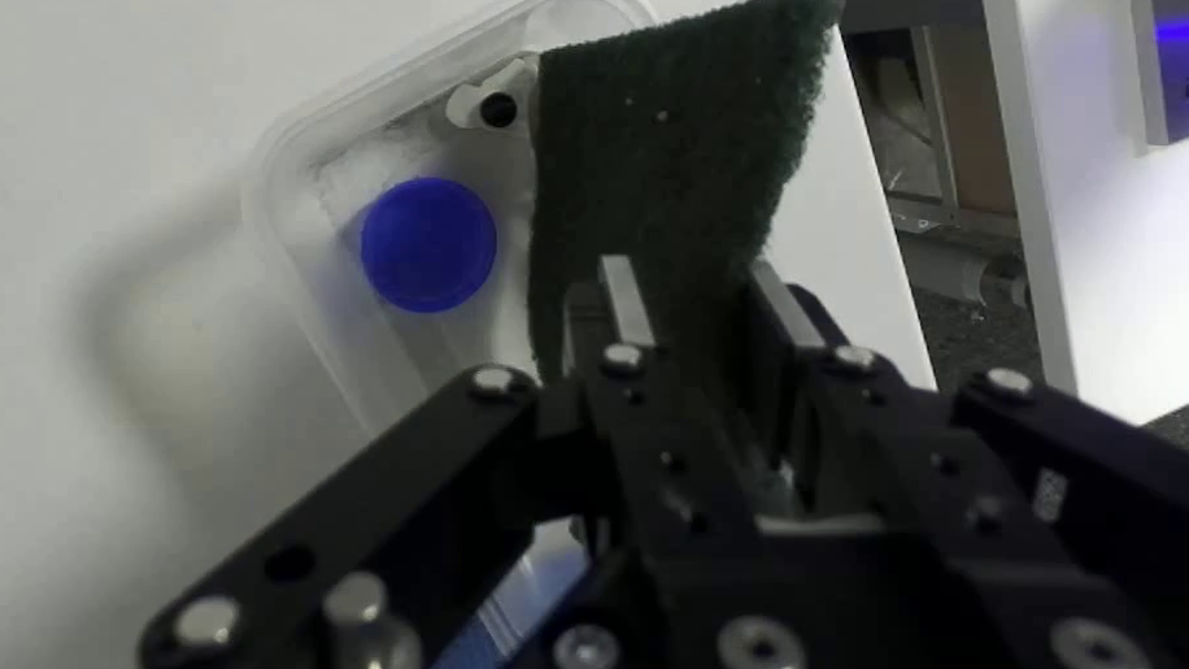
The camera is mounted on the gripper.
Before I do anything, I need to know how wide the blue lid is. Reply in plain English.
About 0.039 m, judging by the image.

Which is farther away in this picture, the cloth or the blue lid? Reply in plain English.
The blue lid is more distant.

